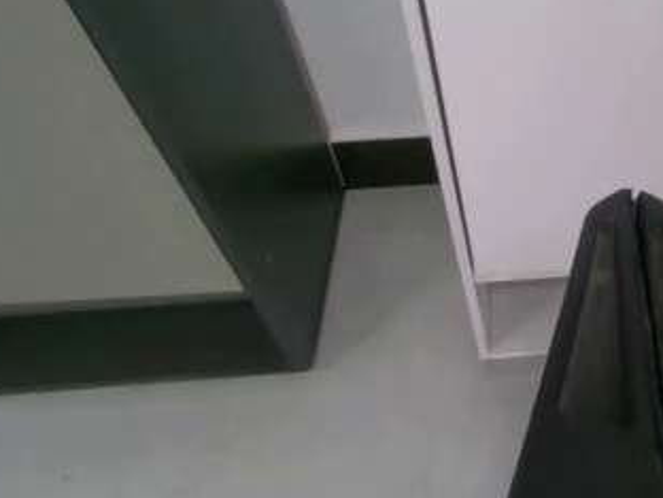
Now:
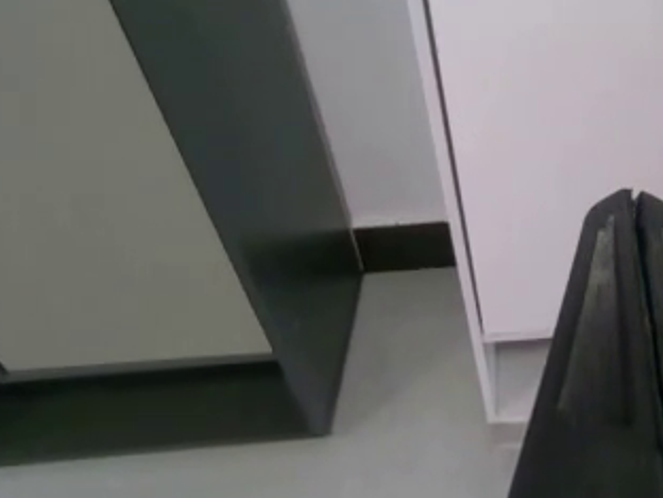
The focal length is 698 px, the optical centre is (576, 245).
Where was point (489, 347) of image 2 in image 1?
[481, 288]
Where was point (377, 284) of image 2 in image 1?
[360, 202]
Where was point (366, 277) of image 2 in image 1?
[348, 194]
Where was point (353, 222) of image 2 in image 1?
[332, 136]
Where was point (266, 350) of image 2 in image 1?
[237, 288]
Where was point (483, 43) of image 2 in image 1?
out of view
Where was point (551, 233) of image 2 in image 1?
[554, 170]
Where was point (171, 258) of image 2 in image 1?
[123, 193]
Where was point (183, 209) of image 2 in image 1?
[131, 141]
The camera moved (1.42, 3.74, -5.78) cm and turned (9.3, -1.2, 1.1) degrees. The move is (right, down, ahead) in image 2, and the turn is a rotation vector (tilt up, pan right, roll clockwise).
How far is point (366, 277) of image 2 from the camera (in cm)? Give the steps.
Same point in image 1: (348, 194)
Lens distortion: small
Corrected for the turn = (348, 194) rotated by (-9.3, 1.2, -1.1) degrees = (364, 312)
Shift in y = 312 - 277 = 35 px
Pixels from centre = 312 - 245 = 67 px
Depth = (focal length · move down - pixels from centre · move ahead) / shift = (698 · 3.74 - 67 · (-5.78)) / 35 = (2610.52 - (-387.26)) / 35 = 2997.78 / 35 = 85.7 cm
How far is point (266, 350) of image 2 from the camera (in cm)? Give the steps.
Same point in image 1: (237, 288)
Lens distortion: small
Corrected for the turn = (237, 288) rotated by (-9.3, 1.2, -1.1) degrees = (249, 409)
Shift in y = 409 - 350 = 59 px
Pixels from centre = 409 - 245 = 164 px
Depth = (focal length · move down - pixels from centre · move ahead) / shift = (698 · 3.74 - 164 · (-5.78)) / 59 = (2610.52 - (-947.92)) / 59 = 3558.44 / 59 = 60.3 cm
